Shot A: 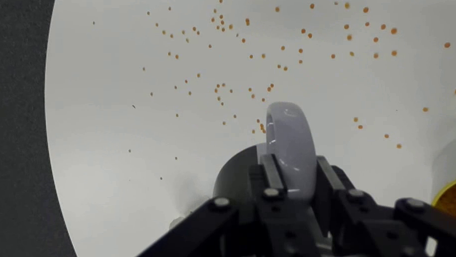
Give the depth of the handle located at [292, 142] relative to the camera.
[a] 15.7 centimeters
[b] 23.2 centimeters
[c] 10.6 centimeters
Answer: [a]
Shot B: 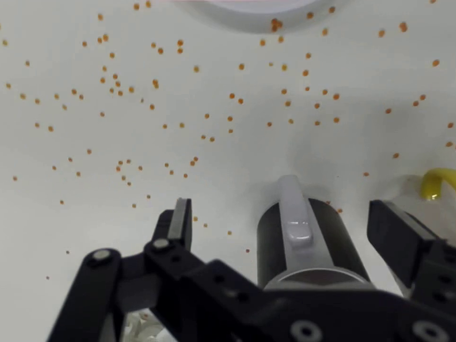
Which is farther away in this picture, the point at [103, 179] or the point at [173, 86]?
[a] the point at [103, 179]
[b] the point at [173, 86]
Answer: [a]
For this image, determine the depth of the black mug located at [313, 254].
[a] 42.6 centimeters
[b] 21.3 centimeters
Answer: [b]
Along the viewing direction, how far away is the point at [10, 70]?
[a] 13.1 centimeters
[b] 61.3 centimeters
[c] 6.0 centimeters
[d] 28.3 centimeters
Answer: [d]
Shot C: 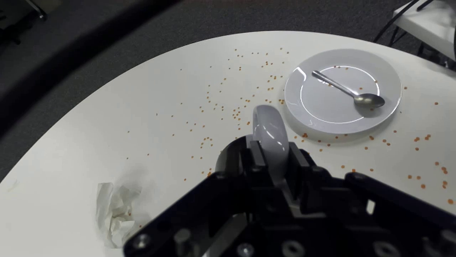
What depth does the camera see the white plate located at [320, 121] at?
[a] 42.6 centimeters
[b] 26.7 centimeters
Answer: [a]
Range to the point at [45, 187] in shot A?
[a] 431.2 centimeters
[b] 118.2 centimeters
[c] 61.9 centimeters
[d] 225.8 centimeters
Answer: [d]
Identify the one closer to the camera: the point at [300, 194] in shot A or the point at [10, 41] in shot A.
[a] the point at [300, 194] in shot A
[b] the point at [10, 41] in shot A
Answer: [a]
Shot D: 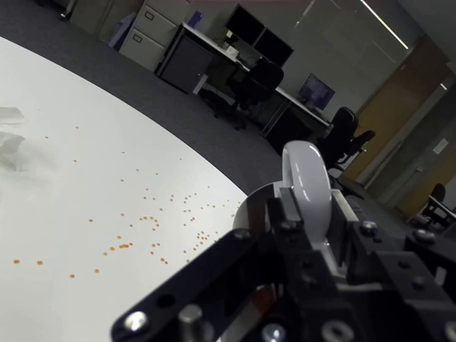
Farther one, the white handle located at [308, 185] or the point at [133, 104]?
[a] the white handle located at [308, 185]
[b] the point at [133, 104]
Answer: [b]
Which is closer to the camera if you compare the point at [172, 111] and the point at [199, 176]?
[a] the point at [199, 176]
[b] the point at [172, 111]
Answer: [a]
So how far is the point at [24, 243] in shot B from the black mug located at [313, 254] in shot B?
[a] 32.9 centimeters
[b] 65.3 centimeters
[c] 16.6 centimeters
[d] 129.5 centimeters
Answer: [a]
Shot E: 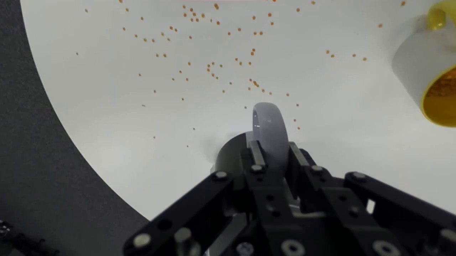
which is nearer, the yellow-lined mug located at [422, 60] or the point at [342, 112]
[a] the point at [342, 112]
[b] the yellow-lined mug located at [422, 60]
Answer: [b]
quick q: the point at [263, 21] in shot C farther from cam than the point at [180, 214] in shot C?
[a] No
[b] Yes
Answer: [b]
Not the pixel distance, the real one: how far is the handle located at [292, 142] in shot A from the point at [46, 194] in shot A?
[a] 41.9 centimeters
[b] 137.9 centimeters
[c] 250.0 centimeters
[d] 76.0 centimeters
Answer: [c]
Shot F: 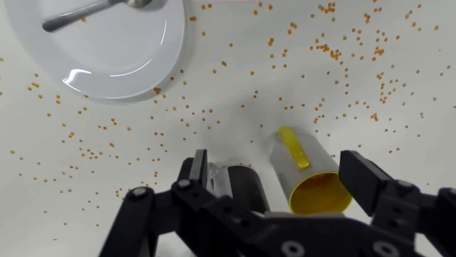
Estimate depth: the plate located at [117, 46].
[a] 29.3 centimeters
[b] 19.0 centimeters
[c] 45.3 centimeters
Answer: [a]
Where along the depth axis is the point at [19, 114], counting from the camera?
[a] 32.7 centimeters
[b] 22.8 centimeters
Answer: [a]
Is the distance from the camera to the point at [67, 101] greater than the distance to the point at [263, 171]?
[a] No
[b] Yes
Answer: [a]
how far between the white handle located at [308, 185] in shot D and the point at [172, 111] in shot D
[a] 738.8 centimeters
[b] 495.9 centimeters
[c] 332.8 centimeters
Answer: [c]
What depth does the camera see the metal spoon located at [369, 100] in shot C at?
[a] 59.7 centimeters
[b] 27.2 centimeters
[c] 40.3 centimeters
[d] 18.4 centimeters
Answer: [c]
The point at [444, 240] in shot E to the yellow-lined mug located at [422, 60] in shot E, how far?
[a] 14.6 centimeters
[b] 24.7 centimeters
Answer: [b]
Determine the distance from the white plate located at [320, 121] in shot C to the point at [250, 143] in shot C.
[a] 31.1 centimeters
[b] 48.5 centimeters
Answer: [a]
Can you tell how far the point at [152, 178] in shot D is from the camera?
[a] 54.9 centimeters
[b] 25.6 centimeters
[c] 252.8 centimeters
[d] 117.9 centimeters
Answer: [a]
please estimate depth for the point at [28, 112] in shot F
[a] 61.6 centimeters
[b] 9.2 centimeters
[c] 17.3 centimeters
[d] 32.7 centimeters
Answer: [d]
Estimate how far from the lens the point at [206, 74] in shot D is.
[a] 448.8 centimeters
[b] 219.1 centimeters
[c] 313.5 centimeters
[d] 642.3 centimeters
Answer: [a]
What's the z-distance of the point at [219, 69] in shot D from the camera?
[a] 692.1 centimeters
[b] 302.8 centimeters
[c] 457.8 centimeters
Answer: [c]
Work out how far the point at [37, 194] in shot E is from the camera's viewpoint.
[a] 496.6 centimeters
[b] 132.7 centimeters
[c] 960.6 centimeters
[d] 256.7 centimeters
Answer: [d]
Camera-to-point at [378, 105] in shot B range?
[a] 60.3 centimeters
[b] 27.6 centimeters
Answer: [b]
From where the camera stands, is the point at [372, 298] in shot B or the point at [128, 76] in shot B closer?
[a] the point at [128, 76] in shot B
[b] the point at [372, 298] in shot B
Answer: [b]
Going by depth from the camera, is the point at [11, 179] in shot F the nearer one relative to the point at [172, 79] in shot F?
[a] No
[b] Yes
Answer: [a]
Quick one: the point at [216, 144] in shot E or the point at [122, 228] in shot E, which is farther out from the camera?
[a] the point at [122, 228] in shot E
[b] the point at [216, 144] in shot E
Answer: [a]
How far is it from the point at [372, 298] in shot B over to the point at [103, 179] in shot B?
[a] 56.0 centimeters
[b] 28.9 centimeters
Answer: [b]
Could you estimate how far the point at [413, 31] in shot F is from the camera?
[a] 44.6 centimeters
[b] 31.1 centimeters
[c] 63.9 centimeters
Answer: [b]
